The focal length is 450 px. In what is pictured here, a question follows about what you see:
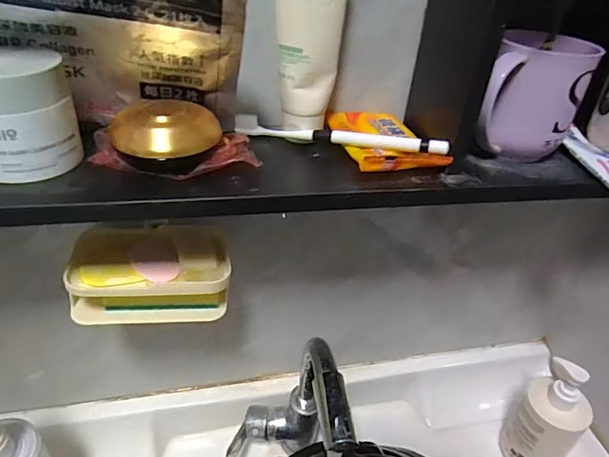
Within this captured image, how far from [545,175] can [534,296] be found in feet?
1.256

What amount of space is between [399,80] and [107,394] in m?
0.519

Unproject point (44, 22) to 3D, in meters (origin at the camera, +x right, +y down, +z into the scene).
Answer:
(-0.179, -0.143, 0.318)

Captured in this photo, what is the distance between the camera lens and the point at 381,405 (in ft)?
2.193

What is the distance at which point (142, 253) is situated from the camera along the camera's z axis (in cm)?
41.5

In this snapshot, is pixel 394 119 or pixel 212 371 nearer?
pixel 394 119

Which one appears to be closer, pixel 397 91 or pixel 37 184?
pixel 37 184

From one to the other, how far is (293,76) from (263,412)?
1.416 ft

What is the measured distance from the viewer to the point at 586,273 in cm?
62.6

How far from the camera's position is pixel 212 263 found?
1.361 ft

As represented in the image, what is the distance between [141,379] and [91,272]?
0.884ft

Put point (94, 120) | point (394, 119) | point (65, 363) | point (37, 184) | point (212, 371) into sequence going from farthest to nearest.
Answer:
point (212, 371), point (65, 363), point (394, 119), point (94, 120), point (37, 184)

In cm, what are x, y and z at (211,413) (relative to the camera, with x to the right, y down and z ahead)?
(-12.6, 25.3, 62.3)

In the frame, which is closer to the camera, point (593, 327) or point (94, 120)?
point (94, 120)

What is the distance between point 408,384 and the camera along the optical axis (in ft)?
2.248

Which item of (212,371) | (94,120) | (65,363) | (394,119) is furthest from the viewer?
(212,371)

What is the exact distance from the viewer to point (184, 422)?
61.7 centimetres

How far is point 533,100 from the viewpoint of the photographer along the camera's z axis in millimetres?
359

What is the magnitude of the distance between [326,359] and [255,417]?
212 millimetres

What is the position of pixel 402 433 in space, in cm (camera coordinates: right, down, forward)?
(14.6, 30.3, 66.6)

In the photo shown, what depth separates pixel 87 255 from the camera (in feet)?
1.320

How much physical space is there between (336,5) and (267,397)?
49.9cm

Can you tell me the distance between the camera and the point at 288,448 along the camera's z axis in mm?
626
